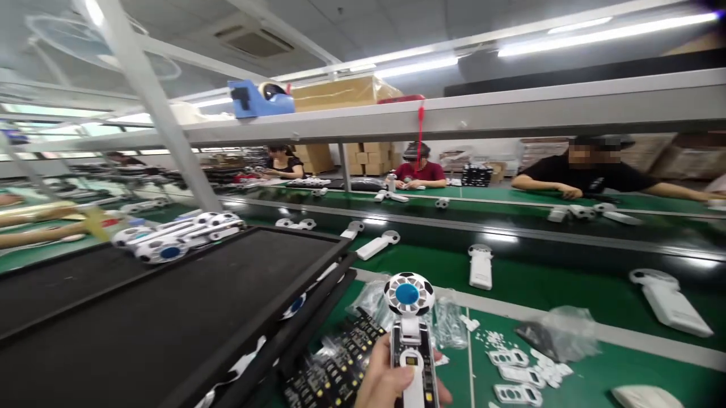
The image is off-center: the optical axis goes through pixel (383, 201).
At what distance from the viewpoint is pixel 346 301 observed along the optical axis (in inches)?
16.03

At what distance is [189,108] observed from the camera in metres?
0.50

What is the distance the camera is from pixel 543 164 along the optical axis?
126.6cm

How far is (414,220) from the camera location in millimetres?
816

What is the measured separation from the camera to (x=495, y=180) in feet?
14.31

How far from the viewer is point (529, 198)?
117.3cm

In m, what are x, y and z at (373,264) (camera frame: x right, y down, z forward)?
(-0.029, 0.249, 0.530)

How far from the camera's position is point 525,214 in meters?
1.07

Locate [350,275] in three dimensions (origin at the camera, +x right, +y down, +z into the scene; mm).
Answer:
(-86, 255, 461)

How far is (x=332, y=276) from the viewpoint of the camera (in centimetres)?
38.0

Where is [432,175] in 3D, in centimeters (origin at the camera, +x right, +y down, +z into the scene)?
(41.2, -28.6, 150.0)

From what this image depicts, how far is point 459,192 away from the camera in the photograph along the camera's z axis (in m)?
1.26

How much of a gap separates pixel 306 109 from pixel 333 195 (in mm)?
1128
